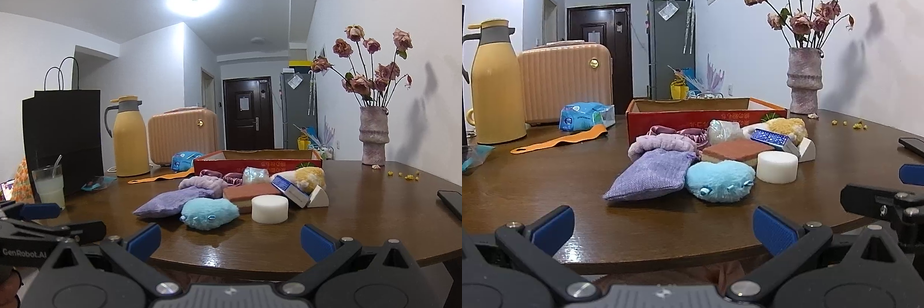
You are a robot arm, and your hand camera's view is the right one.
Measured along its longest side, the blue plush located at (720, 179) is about 81 mm.
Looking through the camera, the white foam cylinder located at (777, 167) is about 362 mm away.
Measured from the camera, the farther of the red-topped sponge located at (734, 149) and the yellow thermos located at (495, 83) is the yellow thermos.
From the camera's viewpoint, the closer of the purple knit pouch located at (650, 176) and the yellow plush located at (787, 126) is the purple knit pouch.
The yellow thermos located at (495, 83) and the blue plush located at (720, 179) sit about 576 mm from each other.
